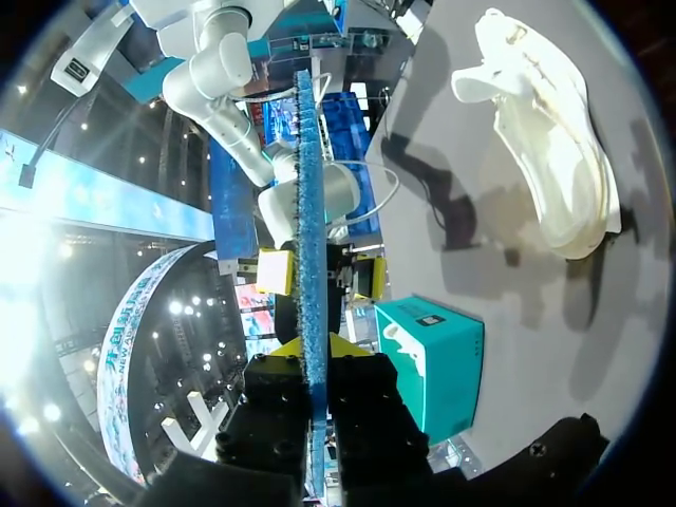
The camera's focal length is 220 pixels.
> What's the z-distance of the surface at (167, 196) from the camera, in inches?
169.2
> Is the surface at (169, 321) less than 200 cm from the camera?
no
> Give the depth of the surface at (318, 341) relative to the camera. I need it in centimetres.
6.8
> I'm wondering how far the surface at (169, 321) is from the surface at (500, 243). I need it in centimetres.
603.3
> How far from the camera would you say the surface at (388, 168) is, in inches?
27.8
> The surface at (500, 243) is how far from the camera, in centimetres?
28.6
